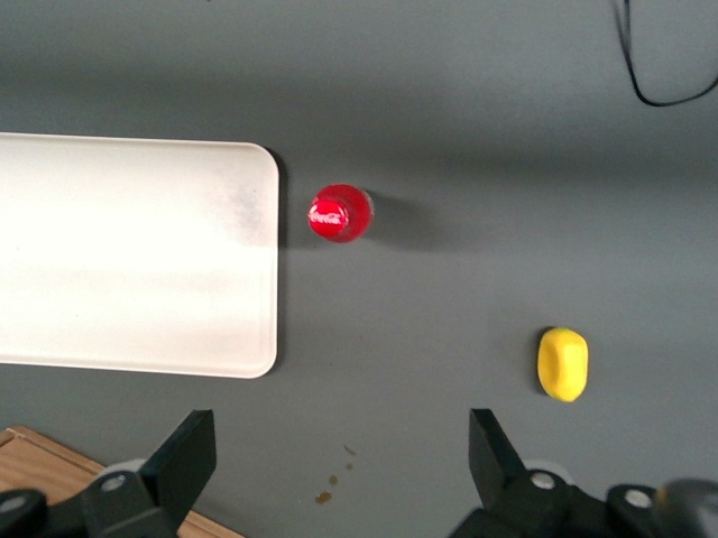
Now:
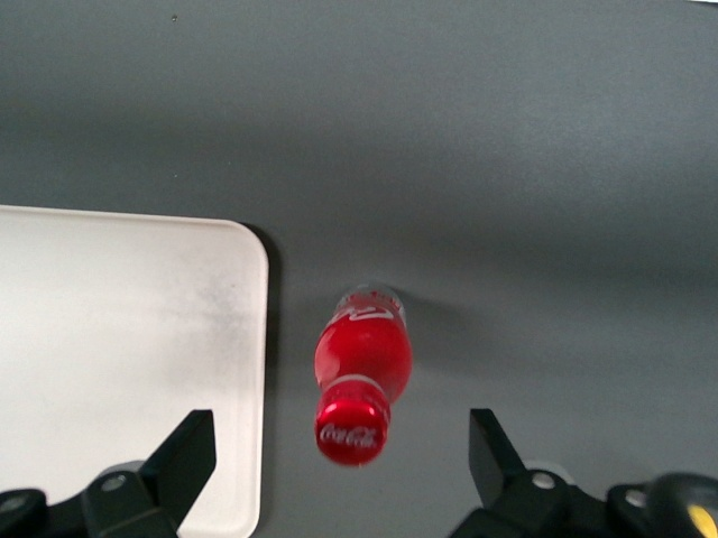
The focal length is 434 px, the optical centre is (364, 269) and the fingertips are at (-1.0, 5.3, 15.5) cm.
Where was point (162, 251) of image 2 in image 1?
[204, 168]
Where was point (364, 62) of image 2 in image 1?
[340, 30]
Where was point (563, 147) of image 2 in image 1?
[482, 85]
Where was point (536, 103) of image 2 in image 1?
[461, 55]
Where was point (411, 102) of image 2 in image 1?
[374, 57]
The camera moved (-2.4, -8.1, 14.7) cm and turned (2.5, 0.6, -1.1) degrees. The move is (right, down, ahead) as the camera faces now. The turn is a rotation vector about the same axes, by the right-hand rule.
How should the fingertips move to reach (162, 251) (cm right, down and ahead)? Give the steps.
Match in image 1: (204, 168)
Lens distortion: small
With the camera's turn undone = (204, 168) rotated by (-2.5, -0.6, 1.1) degrees = (202, 184)
Shift in y = 184 − 251 = -67 px
Pixels from centre = 184 − 269 = -85 px
Depth = (focal length × move down − pixels from centre × move ahead) / shift = (434 × (-8.1) − (-85) × 14.7) / (-67) = (-3515.4 − (-1249.5)) / (-67) = -2265.9 / (-67) = 33.8 cm
Right of the camera = (x − centre x) × depth / focal length = (162 − 364) × 33.8 / 434 = -15.7 cm
Down from the camera = (y − centre y) × depth / focal length = (251 − 269) × 33.8 / 434 = -1.4 cm
Offset = (right, down, depth) − fingertips = (-15.7, -1.4, 33.8) − (-1.0, 5.3, 15.5) = (-14.7, -6.7, 18.3) cm
If I closed now, would that point be between the fingertips? no
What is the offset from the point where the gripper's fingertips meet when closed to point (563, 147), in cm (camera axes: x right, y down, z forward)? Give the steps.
Match in image 1: (482, 85)
Lens distortion: small
With the camera's turn undone = (482, 85) rotated by (-2.5, -0.6, 1.1) degrees = (478, 110)
Shift in x = 478 − 563 = -85 px
Pixels from centre = 478 − 364 = 114 px
Depth = (focal length × move right − pixels from centre × move ahead) / shift = (434 × (-2.4) − 114 × 14.7) / (-85) = (-1041.6 − 1675.8) / (-85) = -2717.4 / (-85) = 32.0 cm
Right of the camera ≈ 14.9 cm
Down from the camera ≈ -9.1 cm
Offset = (right, down, depth) − fingertips = (14.9, -9.1, 32.0) − (-1.0, 5.3, 15.5) = (15.9, -14.4, 16.5) cm
If I closed now, would that point be between the fingertips? no
